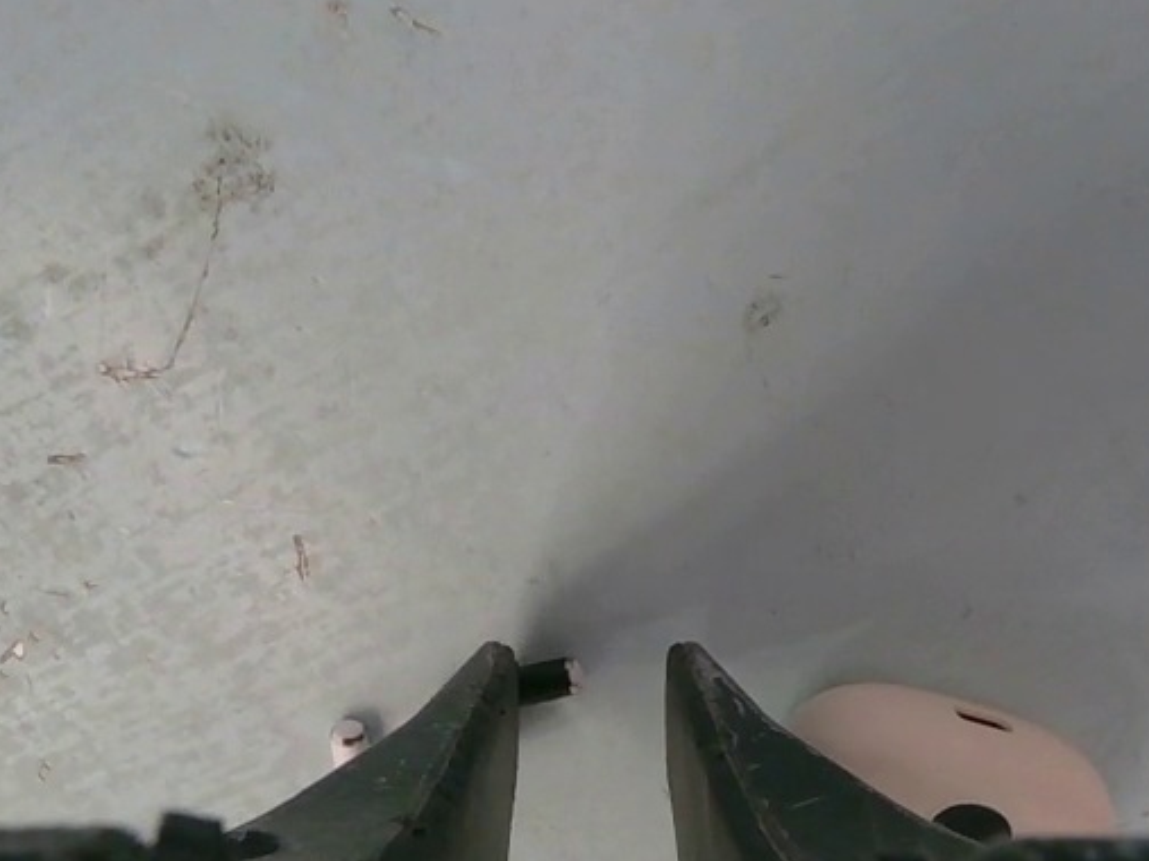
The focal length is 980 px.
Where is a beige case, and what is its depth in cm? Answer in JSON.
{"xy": [948, 769], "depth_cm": 15.0}
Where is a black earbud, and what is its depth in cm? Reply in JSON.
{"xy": [547, 671], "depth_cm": 15.5}
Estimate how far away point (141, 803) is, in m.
0.18
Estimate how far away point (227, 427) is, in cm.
14.1
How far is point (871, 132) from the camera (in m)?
0.12
